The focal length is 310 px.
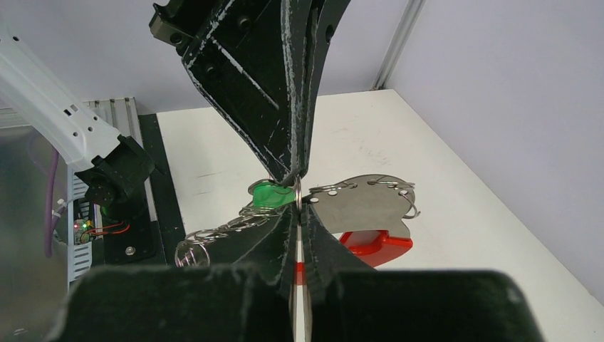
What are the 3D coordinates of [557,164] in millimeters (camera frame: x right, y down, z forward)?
(525, -18, 627)

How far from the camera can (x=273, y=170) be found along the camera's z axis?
0.150 m

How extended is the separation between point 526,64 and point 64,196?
0.921 m

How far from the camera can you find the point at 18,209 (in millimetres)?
483

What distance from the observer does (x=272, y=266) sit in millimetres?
76

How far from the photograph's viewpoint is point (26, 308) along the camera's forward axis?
40.1 centimetres

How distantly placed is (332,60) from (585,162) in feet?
2.052

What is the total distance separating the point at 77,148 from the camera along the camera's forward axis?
0.398 m

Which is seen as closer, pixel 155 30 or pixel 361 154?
pixel 155 30

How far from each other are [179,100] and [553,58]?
2.692ft

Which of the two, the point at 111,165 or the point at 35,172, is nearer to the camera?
the point at 111,165

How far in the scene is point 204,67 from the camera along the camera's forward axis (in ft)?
0.534

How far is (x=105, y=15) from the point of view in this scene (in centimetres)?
57.4

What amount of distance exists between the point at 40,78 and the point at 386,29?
2.686ft

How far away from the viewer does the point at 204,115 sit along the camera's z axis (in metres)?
0.716

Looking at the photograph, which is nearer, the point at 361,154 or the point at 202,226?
the point at 202,226

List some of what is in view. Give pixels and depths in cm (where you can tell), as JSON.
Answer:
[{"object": "green-tagged key", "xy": [269, 194], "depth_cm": 16.2}, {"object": "airborne keyring", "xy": [370, 196]}]

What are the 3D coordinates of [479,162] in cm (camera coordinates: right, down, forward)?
(45.3, -2.8, 78.1)
